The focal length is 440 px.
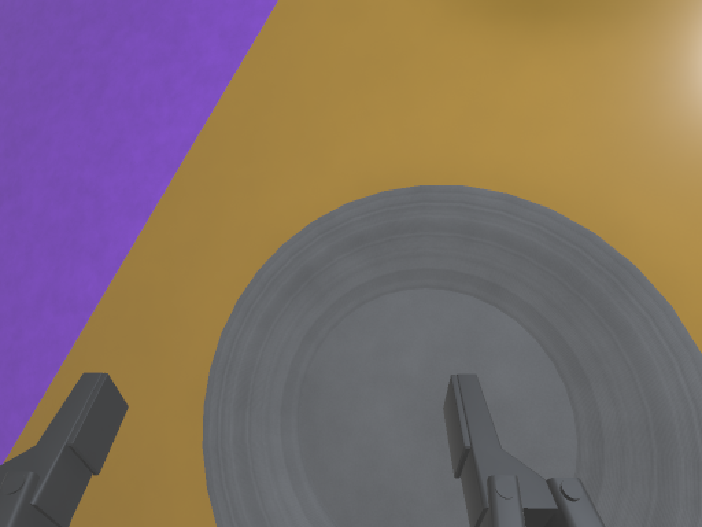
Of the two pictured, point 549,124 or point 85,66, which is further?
point 85,66

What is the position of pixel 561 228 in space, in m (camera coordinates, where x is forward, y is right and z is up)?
(0.207, 0.099, 0.016)

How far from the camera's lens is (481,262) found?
0.747 feet

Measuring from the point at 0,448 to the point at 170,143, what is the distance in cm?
102.9

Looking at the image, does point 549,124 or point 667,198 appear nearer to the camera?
point 667,198

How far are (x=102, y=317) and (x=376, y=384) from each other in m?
0.212

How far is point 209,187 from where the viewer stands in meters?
0.308

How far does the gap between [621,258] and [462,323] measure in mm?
78

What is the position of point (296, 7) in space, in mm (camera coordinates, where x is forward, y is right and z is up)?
(310, -38, 180)

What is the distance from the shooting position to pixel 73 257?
134.1 centimetres

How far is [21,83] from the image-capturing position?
1.581m

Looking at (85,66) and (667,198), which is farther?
(85,66)

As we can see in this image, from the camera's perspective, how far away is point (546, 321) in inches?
8.47

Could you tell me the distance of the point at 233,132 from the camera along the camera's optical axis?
309mm

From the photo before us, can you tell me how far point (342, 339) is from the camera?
0.252 metres

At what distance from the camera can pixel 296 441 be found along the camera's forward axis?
9.81 inches

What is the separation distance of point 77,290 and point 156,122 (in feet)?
1.811
